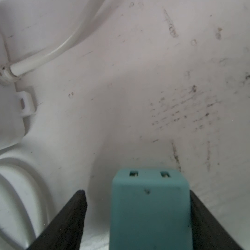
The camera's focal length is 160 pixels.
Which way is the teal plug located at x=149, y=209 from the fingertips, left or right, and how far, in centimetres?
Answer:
right 0.8 centimetres
